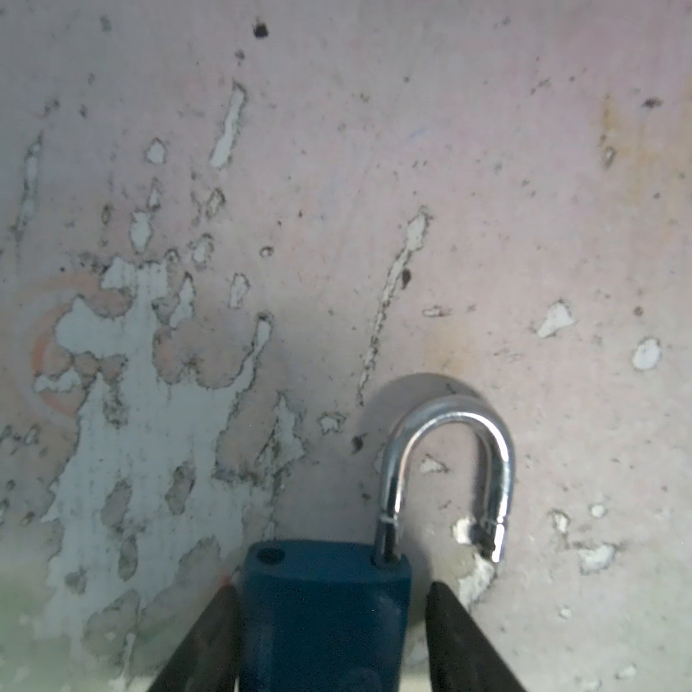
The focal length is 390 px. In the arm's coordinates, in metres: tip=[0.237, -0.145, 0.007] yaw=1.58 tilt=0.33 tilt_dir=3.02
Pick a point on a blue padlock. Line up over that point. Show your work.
Blue padlock: pixel (326, 612)
Spot straight below the gripper: (327, 603)
Offset right in the picture ≈ 0.000 m
Offset up in the picture ≈ 0.006 m (measured in the arm's xy plane; from this camera angle, the point appears below the landing spot)
Picture right, in the arm's axes = (cos(yaw), sin(yaw)) = (cos(1.58), sin(1.58)) = (-0.009, 1.000)
Picture up, in the arm's axes = (-sin(yaw), cos(yaw)) = (-1.000, -0.009)
Move = offset right * picture right + offset up * picture up = 0.000 * (-0.009, 1.000) + 0.006 * (-1.000, -0.009) = (-0.006, 0.000) m
New position = tip + move = (0.237, -0.145) + (-0.006, 0.000) = (0.231, -0.145) m
Length of the move = sqrt((-0.006)^2 + 0.000^2) = 0.006 m
Already lined up (within 0.02 m)? 0.006 < 0.02, so yes
